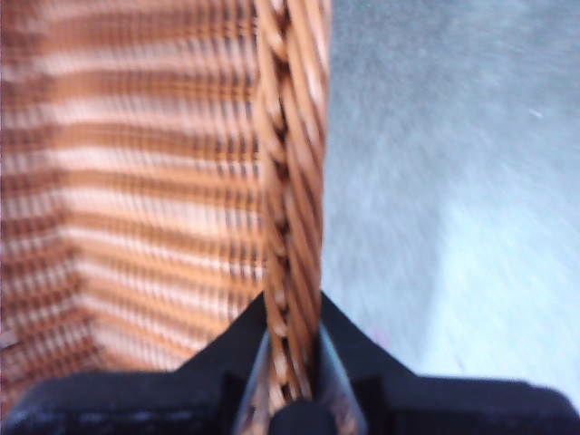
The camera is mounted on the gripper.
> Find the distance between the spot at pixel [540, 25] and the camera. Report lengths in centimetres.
About 14.0 cm.
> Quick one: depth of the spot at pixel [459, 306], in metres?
About 0.182 m.
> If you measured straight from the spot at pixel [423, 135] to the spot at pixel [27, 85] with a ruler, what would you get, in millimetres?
About 178 mm.
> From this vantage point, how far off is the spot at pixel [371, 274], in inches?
About 7.4 in.
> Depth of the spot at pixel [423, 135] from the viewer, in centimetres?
About 16.2 cm.
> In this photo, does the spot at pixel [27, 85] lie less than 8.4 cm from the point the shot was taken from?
Nope.
